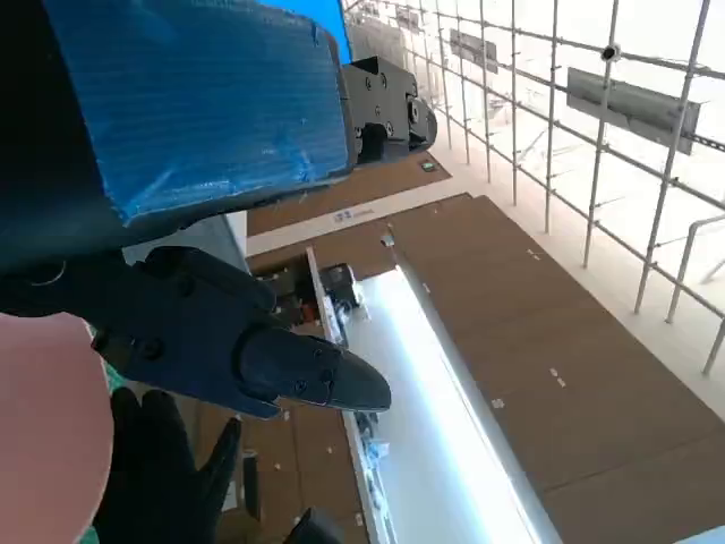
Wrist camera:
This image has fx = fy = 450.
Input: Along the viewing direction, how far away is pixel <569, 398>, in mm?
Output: About 2224 mm
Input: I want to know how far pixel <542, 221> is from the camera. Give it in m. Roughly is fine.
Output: About 3.65 m
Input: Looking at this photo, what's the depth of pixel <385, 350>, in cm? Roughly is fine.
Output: About 286 cm
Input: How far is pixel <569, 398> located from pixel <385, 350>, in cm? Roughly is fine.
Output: About 110 cm
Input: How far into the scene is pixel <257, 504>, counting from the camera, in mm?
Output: About 2032 mm
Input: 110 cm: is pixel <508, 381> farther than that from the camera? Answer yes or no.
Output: Yes
